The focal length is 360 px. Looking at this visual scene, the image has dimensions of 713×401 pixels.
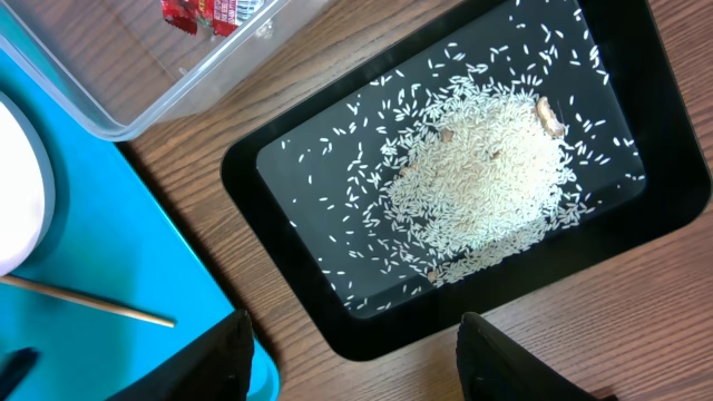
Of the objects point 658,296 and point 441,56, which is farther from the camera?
point 658,296

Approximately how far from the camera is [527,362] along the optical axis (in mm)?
66

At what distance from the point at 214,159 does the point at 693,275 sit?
38.6cm

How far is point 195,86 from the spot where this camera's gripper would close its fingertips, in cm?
14.9

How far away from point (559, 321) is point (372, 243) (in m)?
0.170

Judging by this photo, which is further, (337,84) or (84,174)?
(84,174)

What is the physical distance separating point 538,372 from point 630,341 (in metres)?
0.321

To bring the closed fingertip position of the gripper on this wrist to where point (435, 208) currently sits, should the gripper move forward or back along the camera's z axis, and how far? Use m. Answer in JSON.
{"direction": "forward", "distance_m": 0.182}

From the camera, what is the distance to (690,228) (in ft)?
0.883

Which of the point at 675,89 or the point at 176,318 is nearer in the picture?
the point at 675,89

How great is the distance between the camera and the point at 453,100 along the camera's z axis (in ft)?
0.839

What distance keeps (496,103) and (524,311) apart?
6.77 inches

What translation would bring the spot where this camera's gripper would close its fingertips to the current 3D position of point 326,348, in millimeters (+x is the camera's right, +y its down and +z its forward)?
(-23, 99, 229)

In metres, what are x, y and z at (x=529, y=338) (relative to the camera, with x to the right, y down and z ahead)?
(0.150, 0.118, 0.305)

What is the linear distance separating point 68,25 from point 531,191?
14.45 inches

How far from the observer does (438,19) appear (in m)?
0.230

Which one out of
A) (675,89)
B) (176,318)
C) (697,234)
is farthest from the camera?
(176,318)

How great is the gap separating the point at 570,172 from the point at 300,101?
205 mm

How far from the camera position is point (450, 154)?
265mm

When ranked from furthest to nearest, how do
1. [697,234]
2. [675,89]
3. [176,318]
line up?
[176,318]
[697,234]
[675,89]

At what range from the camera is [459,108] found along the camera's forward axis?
257mm

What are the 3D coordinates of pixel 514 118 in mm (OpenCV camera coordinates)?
(114, -57, 255)

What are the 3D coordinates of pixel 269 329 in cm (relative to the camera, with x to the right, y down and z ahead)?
(-7.5, 11.7, 32.3)

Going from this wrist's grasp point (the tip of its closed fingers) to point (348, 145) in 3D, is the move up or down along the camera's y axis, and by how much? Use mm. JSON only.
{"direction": "up", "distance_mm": 75}

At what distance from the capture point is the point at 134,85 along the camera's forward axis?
0.904 feet

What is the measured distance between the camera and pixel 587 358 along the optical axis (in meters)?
0.306

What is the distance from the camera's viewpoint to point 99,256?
316 mm
